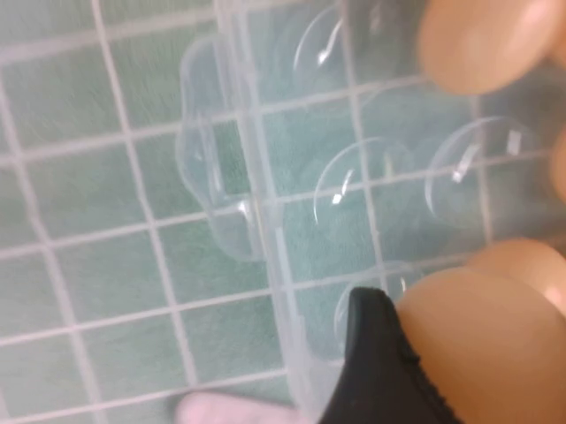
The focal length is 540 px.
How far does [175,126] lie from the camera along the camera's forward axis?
0.786 feet

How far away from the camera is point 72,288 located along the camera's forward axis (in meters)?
0.26

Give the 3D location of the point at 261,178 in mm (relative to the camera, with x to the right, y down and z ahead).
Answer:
(-10, -17, 241)

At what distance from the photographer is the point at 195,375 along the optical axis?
0.26 metres

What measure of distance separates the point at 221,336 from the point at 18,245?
0.10 m

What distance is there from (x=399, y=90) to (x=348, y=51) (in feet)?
0.09

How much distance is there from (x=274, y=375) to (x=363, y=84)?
14.0 cm

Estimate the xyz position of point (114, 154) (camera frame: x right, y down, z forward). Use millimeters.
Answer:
(-77, -29, 243)

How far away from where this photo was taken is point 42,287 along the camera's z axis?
10.12 inches

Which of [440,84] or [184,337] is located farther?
[184,337]

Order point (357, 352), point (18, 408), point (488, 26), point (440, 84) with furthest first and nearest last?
1. point (18, 408)
2. point (440, 84)
3. point (488, 26)
4. point (357, 352)

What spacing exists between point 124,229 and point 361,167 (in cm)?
11.2

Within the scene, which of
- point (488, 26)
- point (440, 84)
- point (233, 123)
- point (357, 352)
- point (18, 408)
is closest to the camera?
point (357, 352)

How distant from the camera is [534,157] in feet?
0.75

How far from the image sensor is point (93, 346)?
0.26 meters

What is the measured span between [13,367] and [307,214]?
0.16 metres

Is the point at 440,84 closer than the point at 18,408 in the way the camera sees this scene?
Yes

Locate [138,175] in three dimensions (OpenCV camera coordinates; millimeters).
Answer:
(-66, -19, 244)

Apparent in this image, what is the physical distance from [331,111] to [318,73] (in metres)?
0.02

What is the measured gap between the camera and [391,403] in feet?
0.23

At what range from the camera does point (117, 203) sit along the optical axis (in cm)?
24.7

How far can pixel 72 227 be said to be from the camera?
0.25 metres
